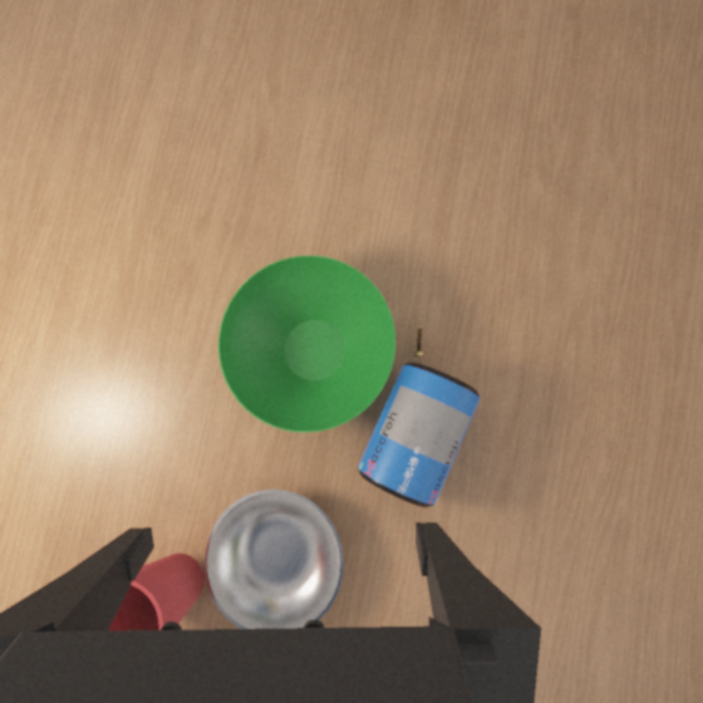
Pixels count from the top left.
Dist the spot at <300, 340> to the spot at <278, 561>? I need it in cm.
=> 21.4 cm.
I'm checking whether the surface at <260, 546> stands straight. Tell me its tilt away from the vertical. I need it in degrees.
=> 90 deg.
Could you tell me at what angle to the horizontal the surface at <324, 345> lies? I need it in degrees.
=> 0 deg.
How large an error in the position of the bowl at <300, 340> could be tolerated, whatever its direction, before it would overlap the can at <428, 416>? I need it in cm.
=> 1.2 cm.
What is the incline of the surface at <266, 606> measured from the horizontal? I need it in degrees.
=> 40 deg.
